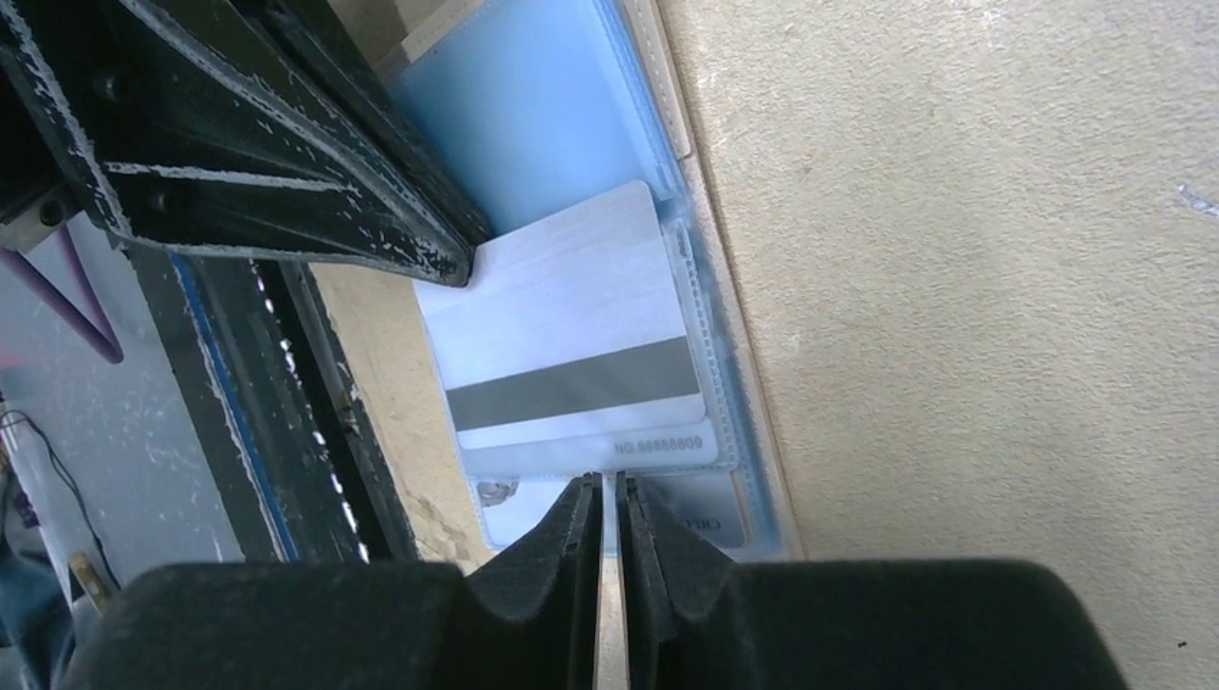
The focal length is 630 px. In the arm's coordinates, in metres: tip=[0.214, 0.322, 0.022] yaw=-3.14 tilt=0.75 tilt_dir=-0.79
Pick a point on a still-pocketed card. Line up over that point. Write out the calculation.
Still-pocketed card: at (561, 341)
Where the gripper would land: (626, 454)
Offset right in the picture: about -0.021 m
Offset up in the picture: about 0.025 m
Picture right, in the arm's axes = (cos(yaw), sin(yaw)) = (cos(-3.14), sin(-3.14)) = (-1.000, -0.002)
Picture up, in the arm's axes = (-sin(yaw), cos(yaw)) = (0.002, -1.000)
Move = offset right * picture right + offset up * picture up = -0.021 * (-1.000, -0.002) + 0.025 * (0.002, -1.000) = (0.021, -0.025) m
Target = tip + move = (0.214, 0.322) + (0.021, -0.025) = (0.235, 0.297) m
Distance to move = sqrt(0.021^2 + (-0.025)^2) = 0.033 m
Lined up to begin with (within 0.02 m)? 0.033 >= 0.02, so no
